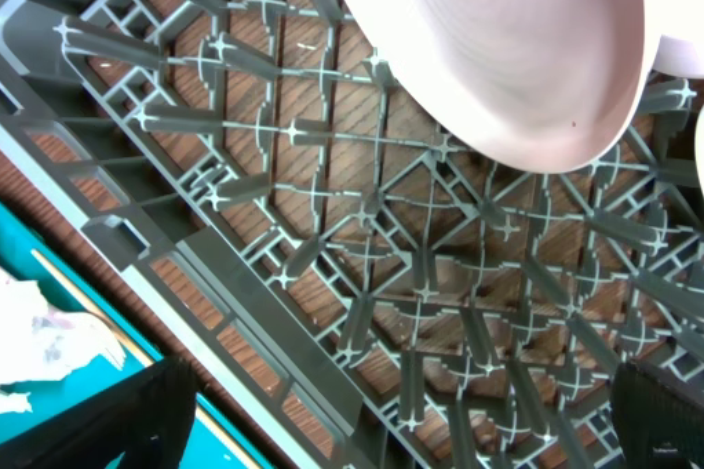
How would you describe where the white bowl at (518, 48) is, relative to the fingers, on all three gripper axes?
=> To get to the white bowl at (518, 48): 4.8 cm right, 5.8 cm up and 12.8 cm forward.
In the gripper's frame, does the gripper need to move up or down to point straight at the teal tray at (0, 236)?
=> For pointing at the teal tray at (0, 236), the required vertical shift in the gripper's own frame is down.
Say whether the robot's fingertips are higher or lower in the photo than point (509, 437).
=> The robot's fingertips are higher in the photo.
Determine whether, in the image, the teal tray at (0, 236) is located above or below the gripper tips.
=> The teal tray at (0, 236) appears above the gripper tips in the image.
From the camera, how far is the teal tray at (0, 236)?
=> Approximately 32.3 cm.
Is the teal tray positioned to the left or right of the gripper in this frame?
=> The teal tray? left.
